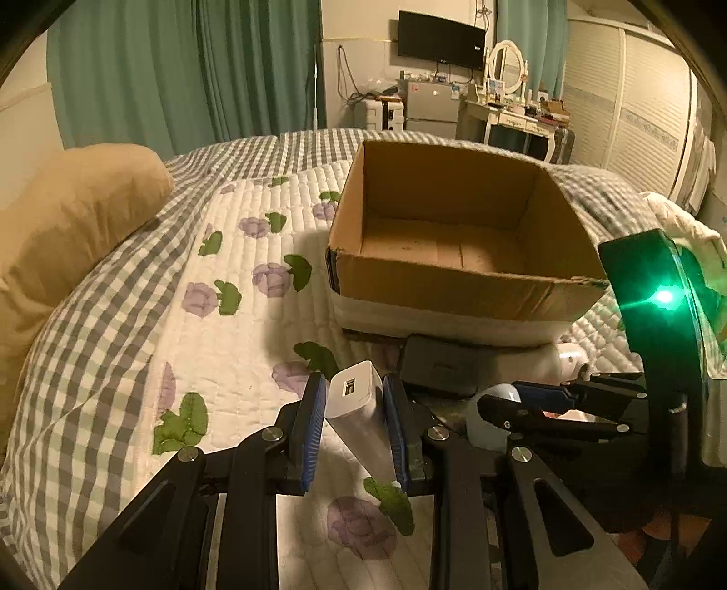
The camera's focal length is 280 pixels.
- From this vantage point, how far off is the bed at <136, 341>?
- 0.151 metres.
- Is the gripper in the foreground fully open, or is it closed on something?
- The gripper is closed on a small white object.
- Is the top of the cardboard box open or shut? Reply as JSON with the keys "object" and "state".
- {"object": "cardboard box", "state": "open"}
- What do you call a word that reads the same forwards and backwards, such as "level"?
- A word that reads the same in both directions is called a palindrome.
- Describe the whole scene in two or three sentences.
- A black gripper is working above a bed with a checked cover and a white quilted cloth patterned with purple flowers and green leaves. A cardboard box sits on the bed with a few small items in front of it. Behind the bed are green curtains, a wall-mounted screen, a dressing table with a mirror and a white wardrobe.
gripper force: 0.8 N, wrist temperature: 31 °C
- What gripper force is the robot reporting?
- The reported gripper force is 0.8 N.
